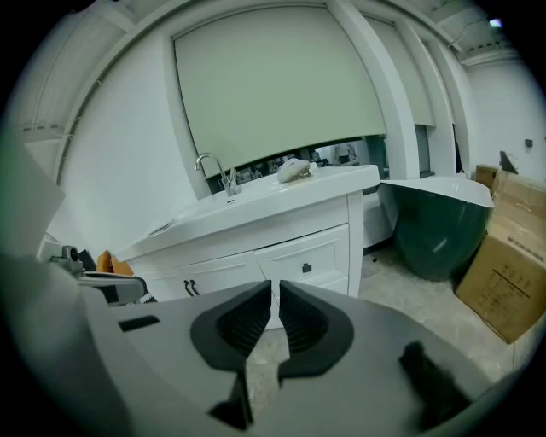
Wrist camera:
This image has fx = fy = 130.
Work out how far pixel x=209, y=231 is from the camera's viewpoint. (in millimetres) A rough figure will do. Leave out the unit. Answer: 302
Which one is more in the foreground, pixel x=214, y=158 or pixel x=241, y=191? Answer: pixel x=214, y=158
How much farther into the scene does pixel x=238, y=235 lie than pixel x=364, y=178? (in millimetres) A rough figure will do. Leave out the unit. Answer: 85
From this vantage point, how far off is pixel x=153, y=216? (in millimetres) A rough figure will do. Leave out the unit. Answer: 795
